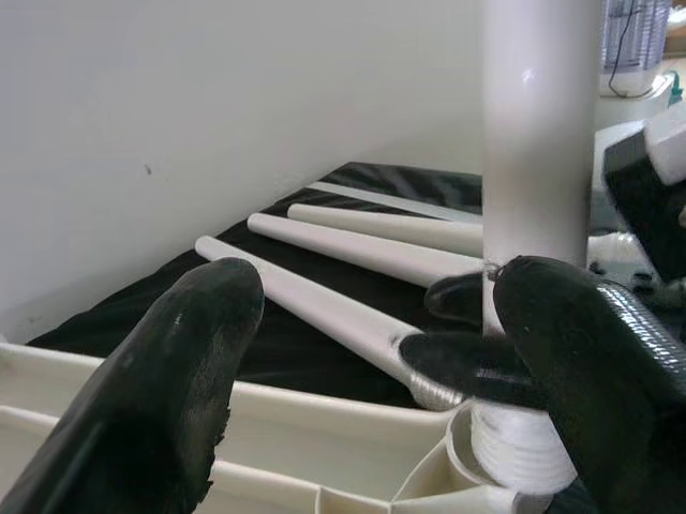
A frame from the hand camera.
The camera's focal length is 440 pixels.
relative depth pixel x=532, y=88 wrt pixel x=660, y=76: -854 mm
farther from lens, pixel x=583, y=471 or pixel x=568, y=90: Pixel x=568, y=90
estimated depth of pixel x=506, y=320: 97 mm
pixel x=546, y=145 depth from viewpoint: 150 mm
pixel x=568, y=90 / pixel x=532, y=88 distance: 12 mm
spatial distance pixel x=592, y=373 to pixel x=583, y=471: 17 mm
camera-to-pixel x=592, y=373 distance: 68 mm
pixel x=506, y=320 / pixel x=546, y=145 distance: 83 mm
